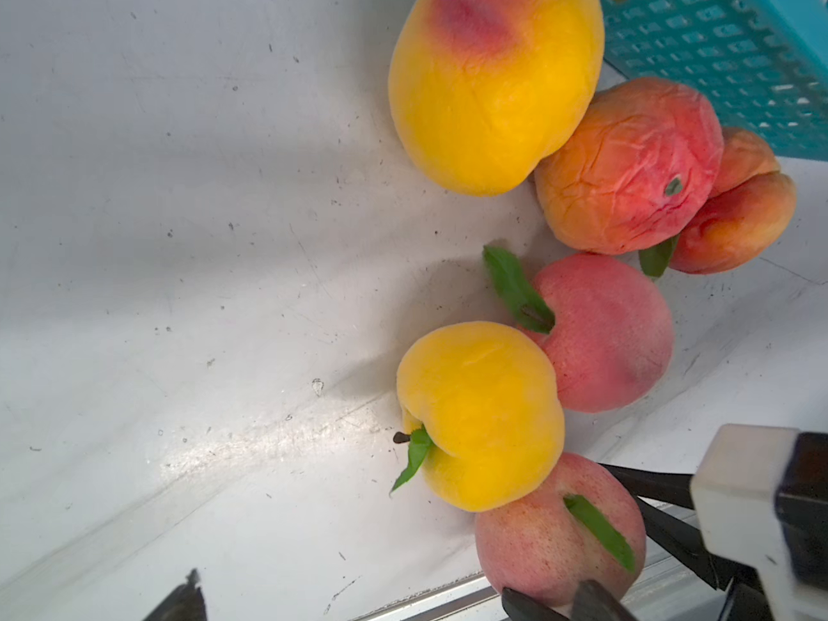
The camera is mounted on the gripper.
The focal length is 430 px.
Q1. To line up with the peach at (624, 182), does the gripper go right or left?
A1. Right.

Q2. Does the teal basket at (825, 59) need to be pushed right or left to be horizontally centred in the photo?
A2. Left.

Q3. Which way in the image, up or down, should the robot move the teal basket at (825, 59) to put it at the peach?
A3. Down.

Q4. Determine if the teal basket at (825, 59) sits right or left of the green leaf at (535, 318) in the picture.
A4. Right.

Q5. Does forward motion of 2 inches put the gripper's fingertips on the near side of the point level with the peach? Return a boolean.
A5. True

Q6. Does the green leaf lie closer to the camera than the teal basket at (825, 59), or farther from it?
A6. Farther.

